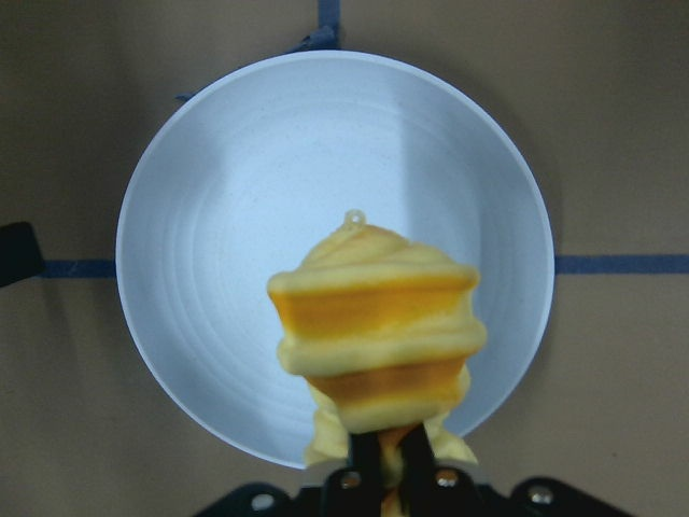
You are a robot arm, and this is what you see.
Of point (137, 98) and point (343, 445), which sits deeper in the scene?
The more distant is point (137, 98).
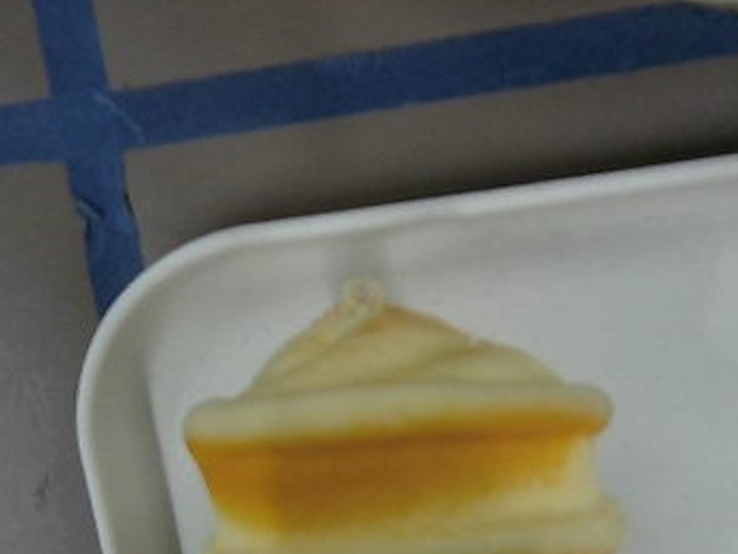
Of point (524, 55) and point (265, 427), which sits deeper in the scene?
The more distant is point (524, 55).
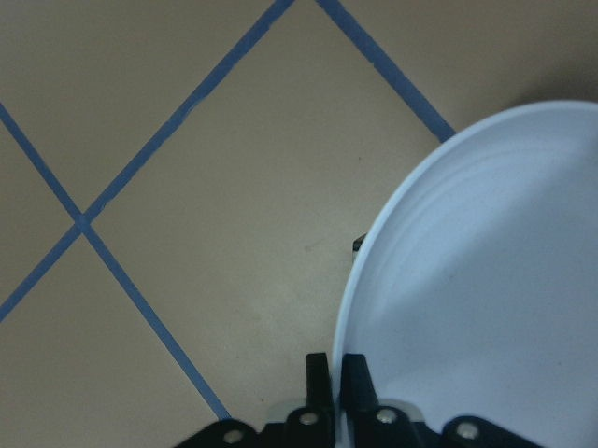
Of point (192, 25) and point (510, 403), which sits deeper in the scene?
The more distant is point (192, 25).
